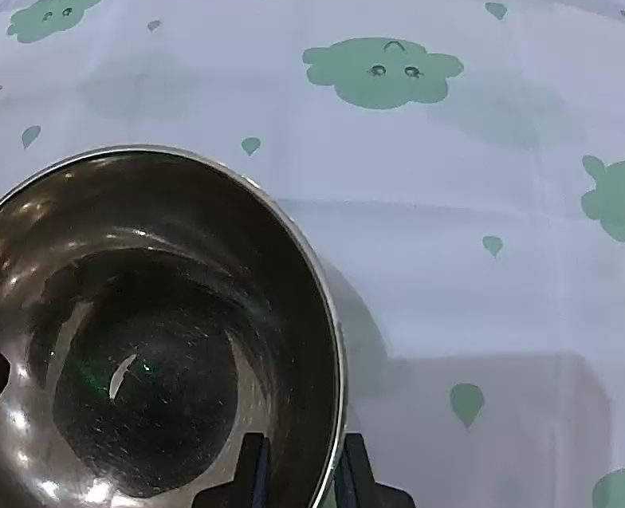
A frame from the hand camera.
The nearer to the camera, of point (3, 324) and point (481, 163), is point (3, 324).
The camera depth at point (394, 202) is seven inches.
In the comparison between point (269, 52) and point (536, 345), the closer to the camera is point (536, 345).
Of point (389, 250) and point (254, 451), nearest the camera position is point (254, 451).
The estimated distance from point (254, 451) to point (269, 52) is seven inches.
